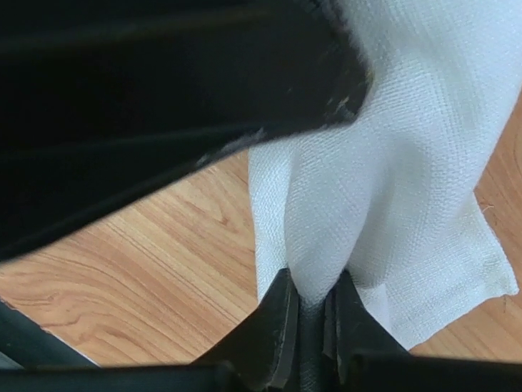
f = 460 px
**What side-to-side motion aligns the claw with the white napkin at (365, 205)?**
Right by 15 millimetres

